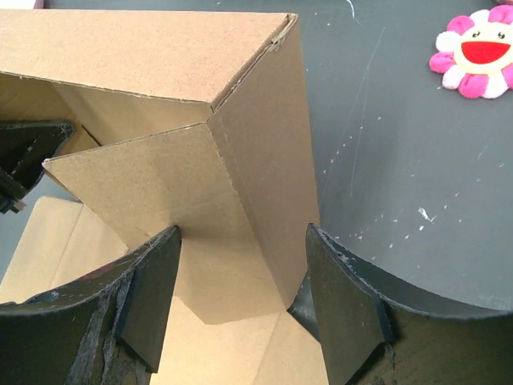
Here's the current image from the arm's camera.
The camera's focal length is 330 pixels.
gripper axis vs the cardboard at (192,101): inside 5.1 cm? no
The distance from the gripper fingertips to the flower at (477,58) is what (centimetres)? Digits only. 22.8
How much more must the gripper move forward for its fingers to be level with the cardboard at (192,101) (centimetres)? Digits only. 0.8
